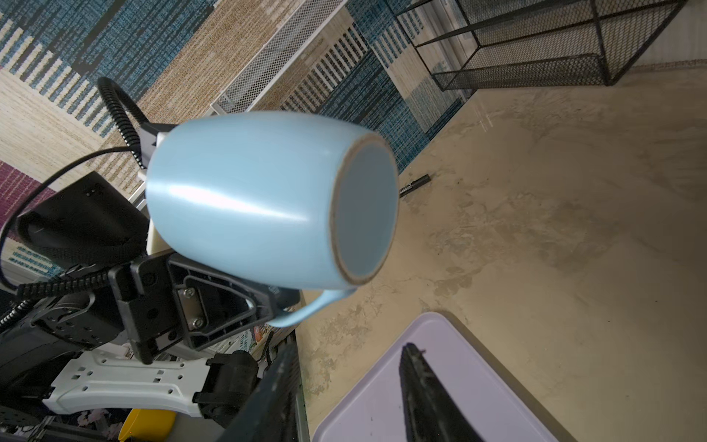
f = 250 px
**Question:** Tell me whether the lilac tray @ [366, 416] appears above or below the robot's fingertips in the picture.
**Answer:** below

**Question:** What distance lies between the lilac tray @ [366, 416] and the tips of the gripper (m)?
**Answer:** 0.316 meters

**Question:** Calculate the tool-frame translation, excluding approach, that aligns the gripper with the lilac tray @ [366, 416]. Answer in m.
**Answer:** right 0.026 meters, down 0.289 meters

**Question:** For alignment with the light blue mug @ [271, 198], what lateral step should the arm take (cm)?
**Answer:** left 2.5 centimeters

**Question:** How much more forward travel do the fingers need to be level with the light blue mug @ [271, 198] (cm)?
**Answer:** 1.7 centimeters

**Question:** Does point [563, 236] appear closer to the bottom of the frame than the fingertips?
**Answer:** no

